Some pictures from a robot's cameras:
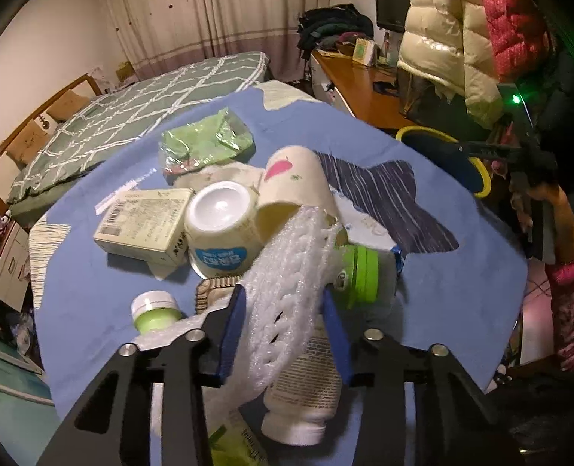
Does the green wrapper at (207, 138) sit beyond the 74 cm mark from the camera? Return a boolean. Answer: false
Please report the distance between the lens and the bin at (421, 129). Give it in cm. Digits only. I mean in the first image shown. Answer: 43.5
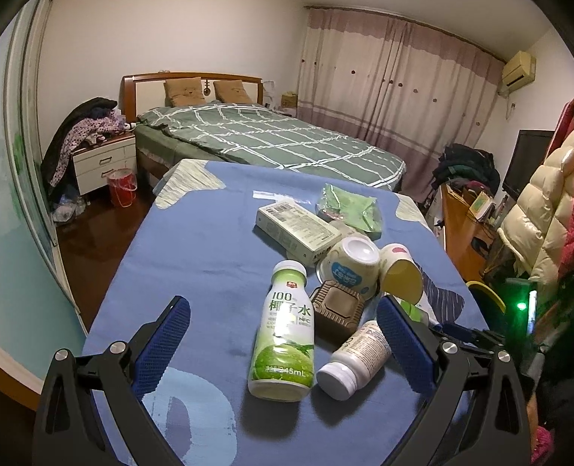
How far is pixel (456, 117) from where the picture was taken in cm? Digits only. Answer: 205.0
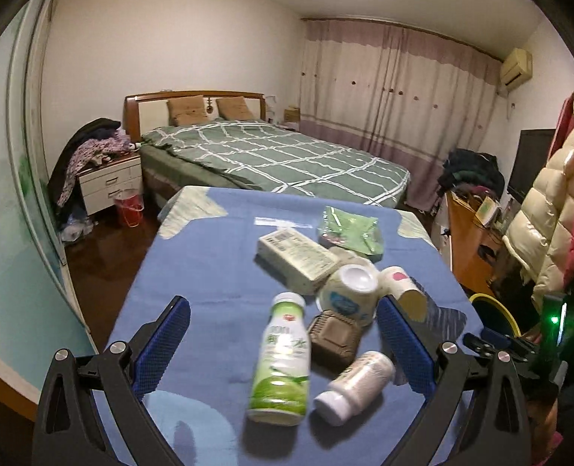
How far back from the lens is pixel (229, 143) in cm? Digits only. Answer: 179.2
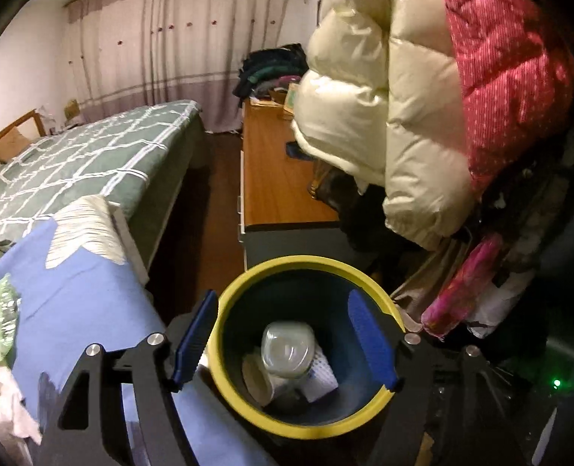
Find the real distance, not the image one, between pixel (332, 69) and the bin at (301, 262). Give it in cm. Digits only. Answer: 25.4
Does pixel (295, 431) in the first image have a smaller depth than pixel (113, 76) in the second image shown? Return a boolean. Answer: true
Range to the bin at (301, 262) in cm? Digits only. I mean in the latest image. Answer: 31.2
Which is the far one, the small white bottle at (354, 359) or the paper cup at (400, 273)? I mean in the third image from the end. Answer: paper cup
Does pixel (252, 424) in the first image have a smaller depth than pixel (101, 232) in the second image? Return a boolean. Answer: true
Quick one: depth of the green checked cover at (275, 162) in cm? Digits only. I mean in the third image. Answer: 149.7
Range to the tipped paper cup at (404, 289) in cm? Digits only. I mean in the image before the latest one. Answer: 25.4
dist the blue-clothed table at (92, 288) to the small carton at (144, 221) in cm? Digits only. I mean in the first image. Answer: 11.3
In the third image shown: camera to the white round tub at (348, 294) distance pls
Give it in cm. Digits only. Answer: 27.6
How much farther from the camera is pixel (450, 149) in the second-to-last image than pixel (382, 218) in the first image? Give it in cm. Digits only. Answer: 202.3
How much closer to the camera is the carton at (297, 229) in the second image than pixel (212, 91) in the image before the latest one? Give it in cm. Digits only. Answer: 186.7
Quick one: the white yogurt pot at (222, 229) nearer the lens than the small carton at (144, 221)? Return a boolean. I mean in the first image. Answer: true
